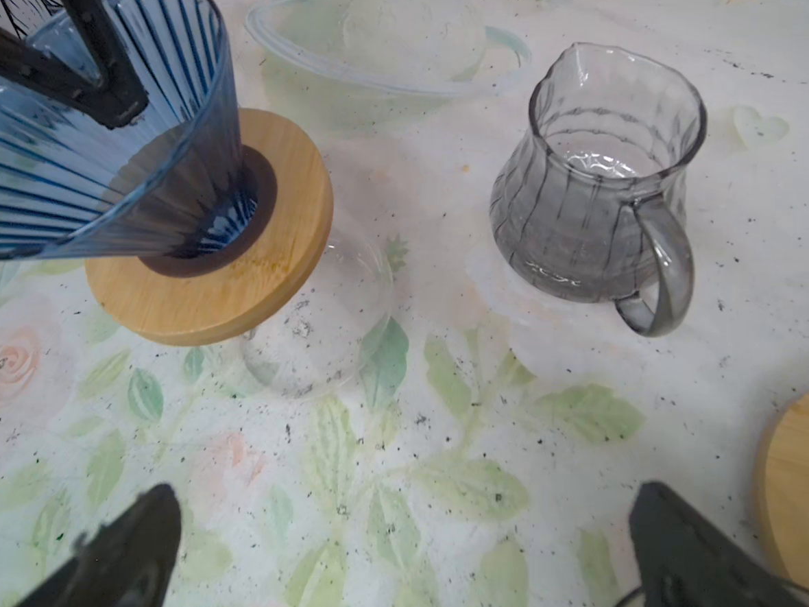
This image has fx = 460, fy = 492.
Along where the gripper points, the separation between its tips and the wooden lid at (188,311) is 0.076m.
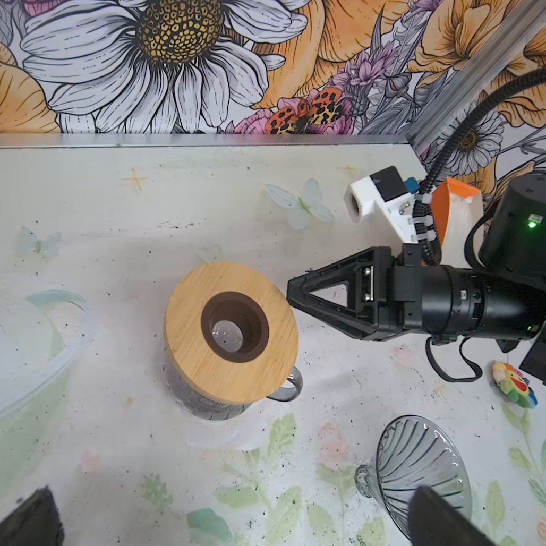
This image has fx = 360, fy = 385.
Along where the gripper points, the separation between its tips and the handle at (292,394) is 0.263m.
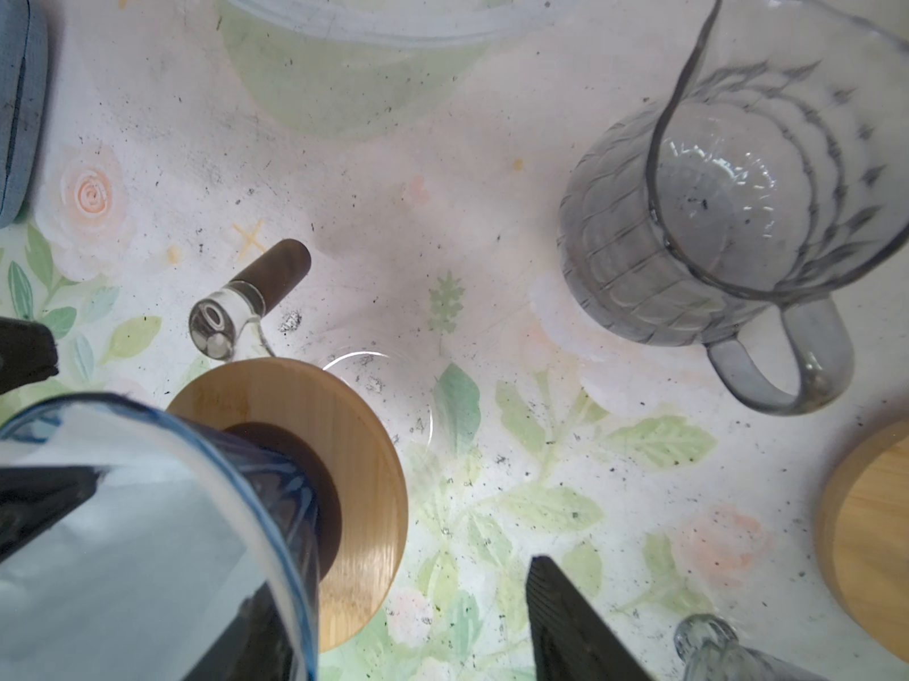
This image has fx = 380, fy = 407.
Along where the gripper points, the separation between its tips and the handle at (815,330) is 0.052m.
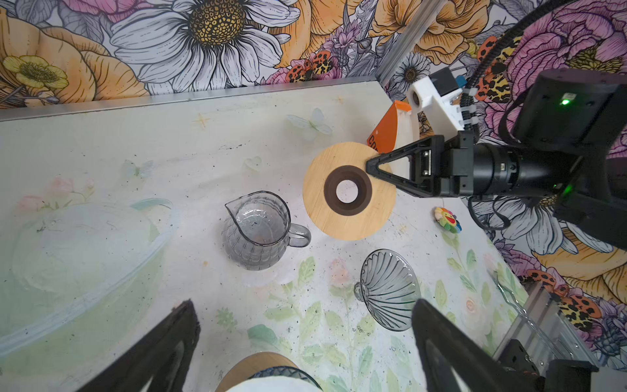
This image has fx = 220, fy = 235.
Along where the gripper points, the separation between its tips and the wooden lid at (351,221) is 0.180m.
